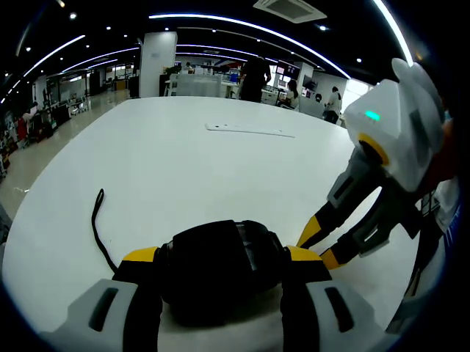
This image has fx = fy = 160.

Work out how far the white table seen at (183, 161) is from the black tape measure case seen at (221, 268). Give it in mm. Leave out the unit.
223
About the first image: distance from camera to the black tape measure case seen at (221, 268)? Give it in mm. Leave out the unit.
69
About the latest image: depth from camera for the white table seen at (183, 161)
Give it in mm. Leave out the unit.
265
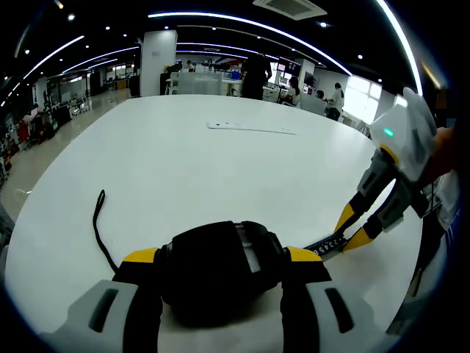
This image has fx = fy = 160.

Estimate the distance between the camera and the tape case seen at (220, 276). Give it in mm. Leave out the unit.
68
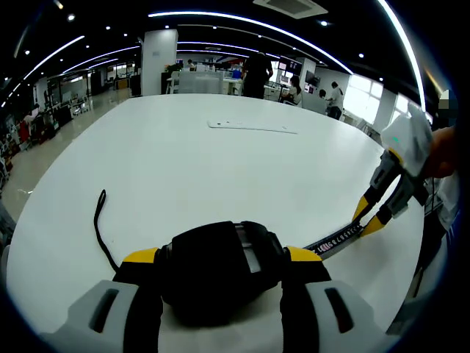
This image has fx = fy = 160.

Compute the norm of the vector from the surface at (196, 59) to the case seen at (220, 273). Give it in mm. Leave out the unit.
7065
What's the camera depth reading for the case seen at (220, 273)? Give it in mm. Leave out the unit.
61
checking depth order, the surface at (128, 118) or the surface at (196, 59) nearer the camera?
surface at (128, 118)
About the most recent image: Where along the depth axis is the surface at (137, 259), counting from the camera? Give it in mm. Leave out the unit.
79
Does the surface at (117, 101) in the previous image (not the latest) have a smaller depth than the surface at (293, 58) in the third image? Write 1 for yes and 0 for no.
1
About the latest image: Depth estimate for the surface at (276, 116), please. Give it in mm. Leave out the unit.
602
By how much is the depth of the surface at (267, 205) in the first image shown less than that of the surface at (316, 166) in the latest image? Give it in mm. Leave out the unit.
106
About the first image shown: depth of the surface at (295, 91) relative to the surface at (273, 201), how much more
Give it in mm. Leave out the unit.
2393
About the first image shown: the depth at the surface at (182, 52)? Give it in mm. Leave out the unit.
4577
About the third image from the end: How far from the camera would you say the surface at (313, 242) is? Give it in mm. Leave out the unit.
139
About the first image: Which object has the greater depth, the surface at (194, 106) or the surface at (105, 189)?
surface at (194, 106)
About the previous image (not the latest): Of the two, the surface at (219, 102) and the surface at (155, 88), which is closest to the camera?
surface at (219, 102)
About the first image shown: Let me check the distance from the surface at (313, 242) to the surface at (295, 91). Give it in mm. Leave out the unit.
3375
